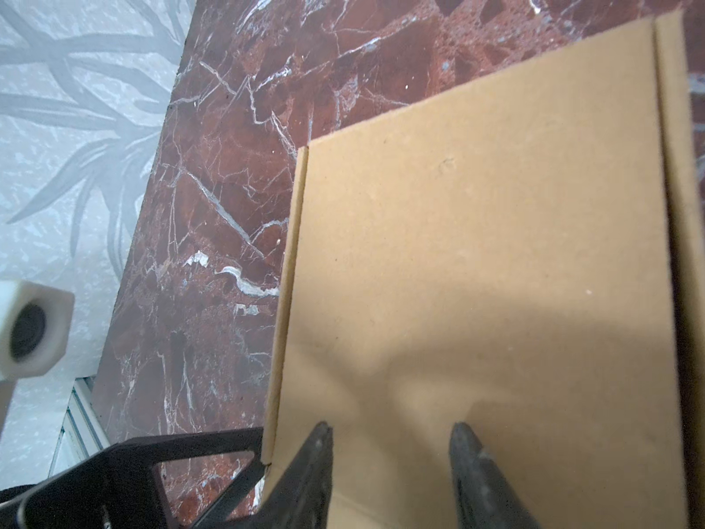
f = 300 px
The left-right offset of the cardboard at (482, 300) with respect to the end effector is 32 millimeters to the right.
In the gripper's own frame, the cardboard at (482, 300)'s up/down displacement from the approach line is 35 millimeters up.
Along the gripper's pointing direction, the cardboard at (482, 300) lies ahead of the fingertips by 19 millimeters.
